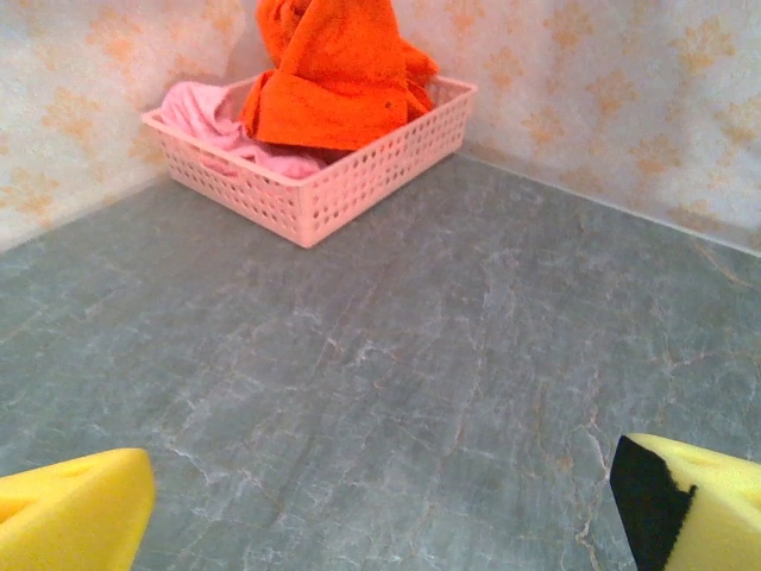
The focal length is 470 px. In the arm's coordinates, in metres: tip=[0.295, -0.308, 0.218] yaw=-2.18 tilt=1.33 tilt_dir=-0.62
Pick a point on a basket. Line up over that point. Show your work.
Basket: pixel (307, 208)
Where the gripper would land: below the picture
Error right in the picture ≈ -0.065 m
Error up in the picture ≈ 0.335 m
Picture right, in the arm's axes = (cos(yaw), sin(yaw)) = (cos(-2.18), sin(-2.18)) = (-0.572, -0.820)
Picture up, in the arm's axes = (-sin(yaw), cos(yaw)) = (0.820, -0.572)
Move = error right × picture right + error up × picture up = -0.065 × (-0.572, -0.820) + 0.335 × (0.820, -0.572) = (0.312, -0.138) m
Goal = tip + move = (0.295, -0.308) + (0.312, -0.138) = (0.607, -0.446) m
Length of the move = √(0.312² + (-0.138)²) = 0.341 m
Lined up before the move (within 0.02 m)? 0.341 ≥ 0.02, so no
